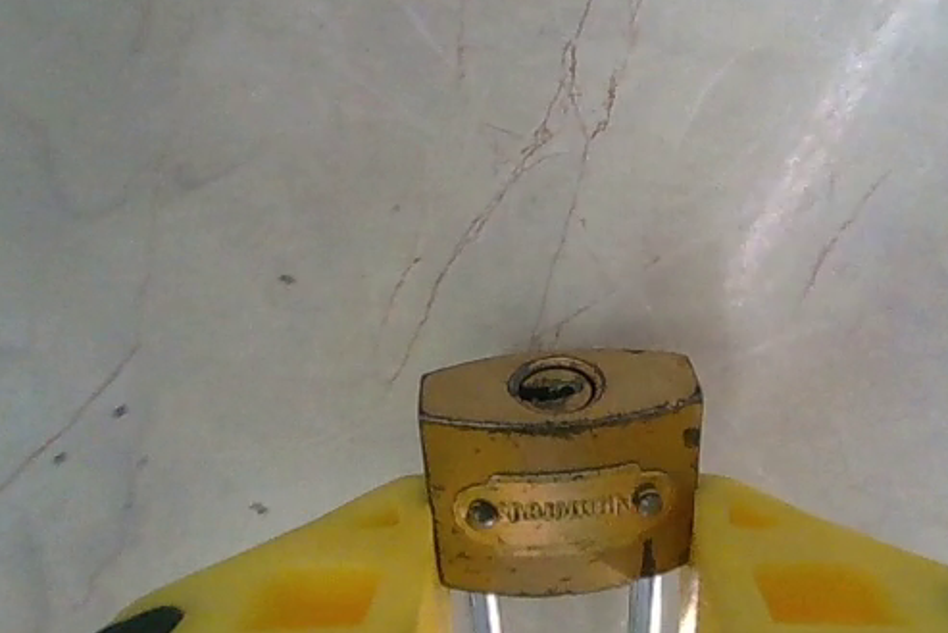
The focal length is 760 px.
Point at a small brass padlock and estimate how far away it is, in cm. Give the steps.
Location: (558, 456)
Opposite edges: (427, 482), (696, 464)
Apparent size = √((696 - 427)² + (482 - 464)²) = 270 px
Physical size ≈ 2.9 cm
Depth = focal length × physical size / apparent size = 760 × 2.9 / 270 = 8.2 cm
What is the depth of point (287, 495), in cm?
10.4
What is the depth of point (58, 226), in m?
0.088
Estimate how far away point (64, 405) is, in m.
0.096
